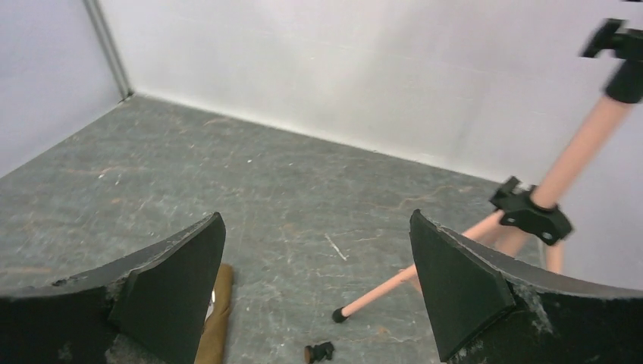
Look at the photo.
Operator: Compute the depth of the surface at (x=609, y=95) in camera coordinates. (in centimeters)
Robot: 22.7 centimeters
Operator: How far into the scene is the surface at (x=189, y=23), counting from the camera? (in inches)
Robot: 31.8 inches
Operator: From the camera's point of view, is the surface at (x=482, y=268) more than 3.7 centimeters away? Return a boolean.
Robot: True
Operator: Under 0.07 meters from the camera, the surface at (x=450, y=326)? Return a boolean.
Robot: False
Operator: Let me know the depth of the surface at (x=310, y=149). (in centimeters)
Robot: 82.0 centimeters
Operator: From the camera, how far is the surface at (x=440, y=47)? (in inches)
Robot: 25.6 inches
